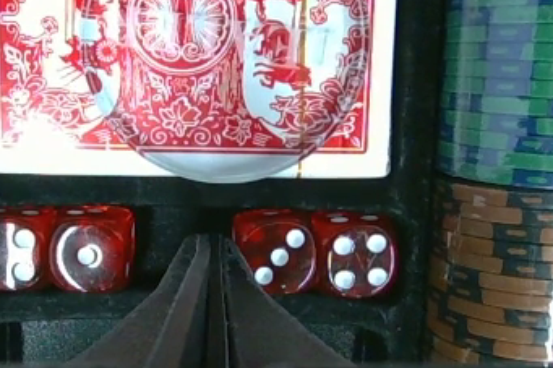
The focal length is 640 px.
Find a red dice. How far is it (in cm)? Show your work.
Pixel: (359, 265)
Edge pixels: (355, 214), (355, 297)
Size in pixels = 297 - 214 = 83 px
Actual size ≈ 1.9 cm
Distance = focal length * actual size / size in pixels = 640 * 1.9 / 83 = 14.7 cm
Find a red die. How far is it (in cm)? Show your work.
Pixel: (93, 240)
Edge pixels: (49, 248), (133, 248)
Size in pixels = 133 - 49 = 84 px
Actual size ≈ 1.9 cm
Distance = focal length * actual size / size in pixels = 640 * 1.9 / 84 = 14.5 cm
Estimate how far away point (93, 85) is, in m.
0.132
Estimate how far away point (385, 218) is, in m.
0.142
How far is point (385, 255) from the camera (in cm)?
14.1
